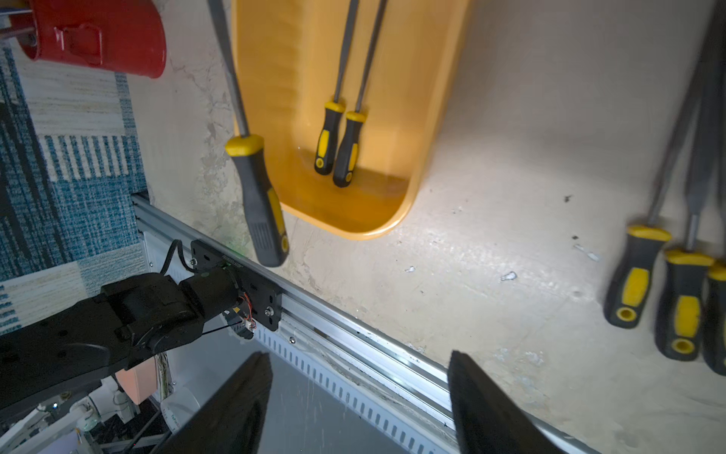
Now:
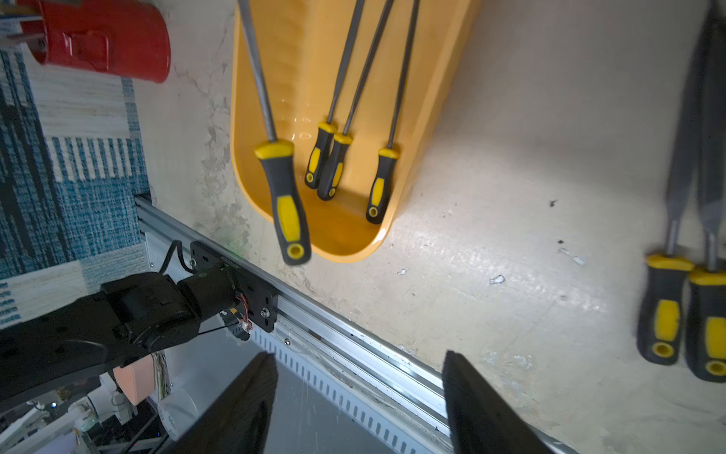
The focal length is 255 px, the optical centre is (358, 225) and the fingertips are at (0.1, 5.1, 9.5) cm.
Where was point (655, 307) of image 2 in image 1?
[674, 303]
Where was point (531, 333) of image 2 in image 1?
[543, 329]
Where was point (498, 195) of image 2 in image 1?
[510, 190]
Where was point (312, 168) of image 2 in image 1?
[321, 153]
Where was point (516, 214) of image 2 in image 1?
[529, 210]
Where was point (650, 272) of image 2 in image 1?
[669, 268]
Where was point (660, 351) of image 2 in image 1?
[680, 347]
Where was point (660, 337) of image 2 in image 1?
[681, 333]
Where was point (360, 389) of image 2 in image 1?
[367, 387]
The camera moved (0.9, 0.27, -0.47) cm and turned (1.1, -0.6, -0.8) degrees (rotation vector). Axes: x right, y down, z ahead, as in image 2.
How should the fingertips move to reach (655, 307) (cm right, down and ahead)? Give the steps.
Same point in image 1: (674, 303)
Lens distortion: small
With the camera's turn undone = (674, 303) rotated by (-1.1, 0.6, 0.8) degrees = (682, 314)
Shift in x = 682 - 655 = 27 px
Pixels from centre = 682 - 358 = 324 px
Depth = (focal length * move right - pixels from centre * move ahead) / shift = (255 * 0.9 - 324 * (-0.47)) / 27 = (229.5 - (-152.28)) / 27 = 381.78 / 27 = 14.1 cm
Right of the camera ≈ 16.4 cm
Down from the camera ≈ 4.3 cm
Offset = (right, down, depth) - fingertips = (16.4, 4.3, 14.1) - (0.1, 5.1, 9.5) = (16.3, -0.8, 4.6) cm
Between the fingers? no
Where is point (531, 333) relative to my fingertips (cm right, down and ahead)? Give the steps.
Same point in image 1: (543, 329)
Lens distortion: small
With the camera's turn undone = (543, 329) rotated by (-1.1, 0.6, 0.8) degrees = (547, 338)
Shift in x = 547 - 531 = 16 px
Pixels from centre = 547 - 358 = 189 px
Depth = (focal length * move right - pixels from centre * move ahead) / shift = (255 * 0.9 - 189 * (-0.47)) / 16 = (229.5 - (-88.83)) / 16 = 318.33 / 16 = 19.9 cm
Right of the camera ≈ 13.5 cm
Down from the camera ≈ 7.9 cm
Offset = (right, down, depth) - fingertips = (13.5, 7.9, 19.9) - (0.1, 5.1, 9.5) = (13.4, 2.8, 10.4) cm
Between the fingers? no
